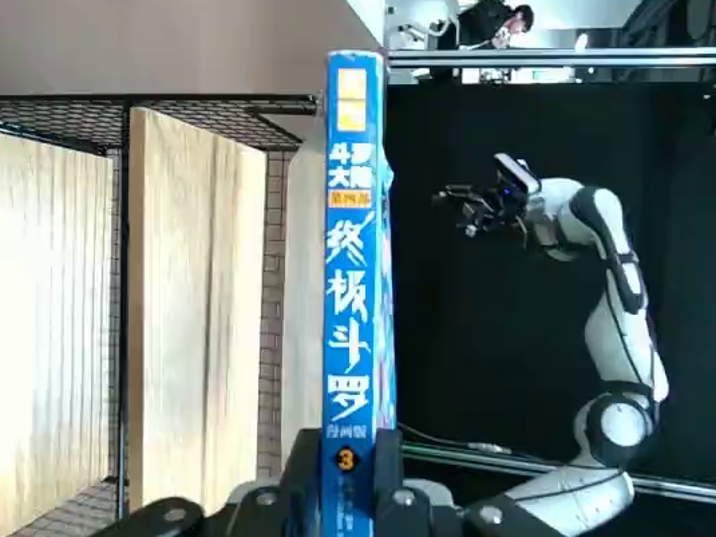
How far from the point at (443, 516) is the point at (664, 324) (inches)? Reply in plain English. -> Taking depth into account, the point at (664, 324) and the point at (443, 516) are 60.3in apart.
At which pixel can you see the book, and how far away, in inches? -> (356, 295), 5.3in
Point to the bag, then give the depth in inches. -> No bag in view, so I can't say.
Checking: how far is the point at (336, 454) from my camera right now (inches)? Reply in plain English. -> The point at (336, 454) lies at roughly 5.2in from the camera.
